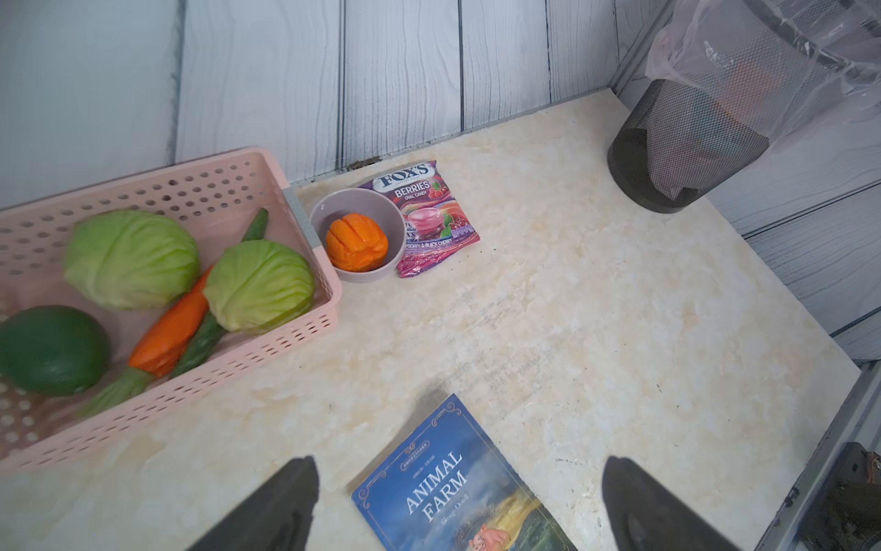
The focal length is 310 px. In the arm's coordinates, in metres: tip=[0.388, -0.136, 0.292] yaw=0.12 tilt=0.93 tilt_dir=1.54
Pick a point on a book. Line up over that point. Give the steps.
Book: pixel (457, 495)
Where the gripper would land: (394, 442)
Offset right in the image ≈ 0.069 m
Offset up in the image ≈ -0.048 m
Image right, in the arm's axes = (cos(yaw), sin(yaw)) = (cos(0.12), sin(0.12)) = (0.993, 0.120)
Image up, in the arm's axes = (-sin(yaw), cos(yaw)) = (-0.120, 0.993)
Move = offset right × image right + offset up × image up = 0.069 × (0.993, 0.120) + (-0.048) × (-0.120, 0.993) = (0.074, -0.039) m
Goal = tip + move = (0.388, -0.136) + (0.074, -0.039) = (0.462, -0.175) m
Distance to move = √(0.074² + (-0.039)²) = 0.084 m
Lined up before the move (within 0.02 m)? 0.084 ≥ 0.02, so no
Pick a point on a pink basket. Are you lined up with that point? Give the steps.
Pink basket: pixel (305, 329)
Where the gripper would land: (394, 442)
Offset right in the image ≈ -0.103 m
Offset up in the image ≈ 0.100 m
Image right, in the arm's axes = (cos(yaw), sin(yaw)) = (cos(0.12), sin(0.12)) = (0.993, 0.120)
Image up, in the arm's axes = (-sin(yaw), cos(yaw)) = (-0.120, 0.993)
Move = offset right × image right + offset up × image up = -0.103 × (0.993, 0.120) + 0.100 × (-0.120, 0.993) = (-0.114, 0.087) m
Goal = tip + move = (0.388, -0.136) + (-0.114, 0.087) = (0.274, -0.049) m
Distance to move = √((-0.114)² + 0.087²) = 0.143 m
Lined up (within 0.02 m)? 0.143 ≥ 0.02, so no
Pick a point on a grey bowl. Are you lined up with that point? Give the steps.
Grey bowl: pixel (376, 200)
Where the gripper would land: (394, 442)
Offset right in the image ≈ -0.043 m
Offset up in the image ≈ 0.261 m
Image right, in the arm's axes = (cos(yaw), sin(yaw)) = (cos(0.12), sin(0.12)) = (0.993, 0.120)
Image up, in the arm's axes = (-sin(yaw), cos(yaw)) = (-0.120, 0.993)
Move = offset right × image right + offset up × image up = -0.043 × (0.993, 0.120) + 0.261 × (-0.120, 0.993) = (-0.074, 0.254) m
Goal = tip + move = (0.388, -0.136) + (-0.074, 0.254) = (0.314, 0.118) m
Distance to move = √((-0.074)² + 0.254²) = 0.265 m
Lined up (within 0.02 m)? 0.265 ≥ 0.02, so no
